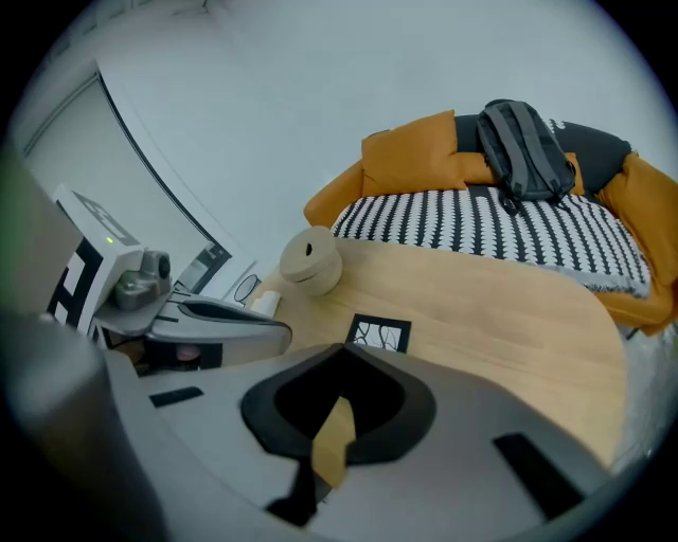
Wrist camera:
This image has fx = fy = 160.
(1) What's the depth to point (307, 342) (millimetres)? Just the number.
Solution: 325
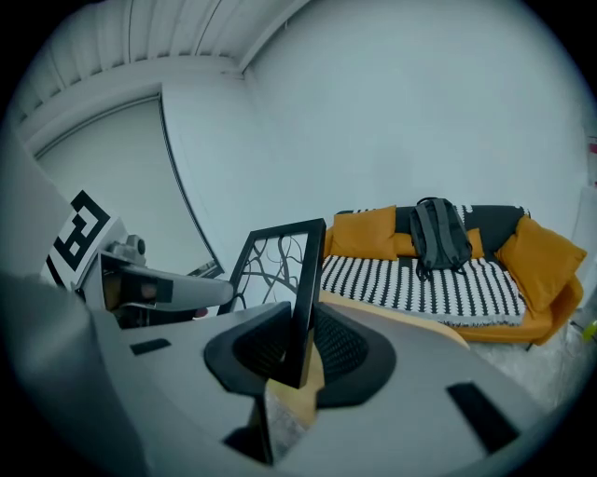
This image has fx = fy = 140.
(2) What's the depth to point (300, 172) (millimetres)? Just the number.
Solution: 1390
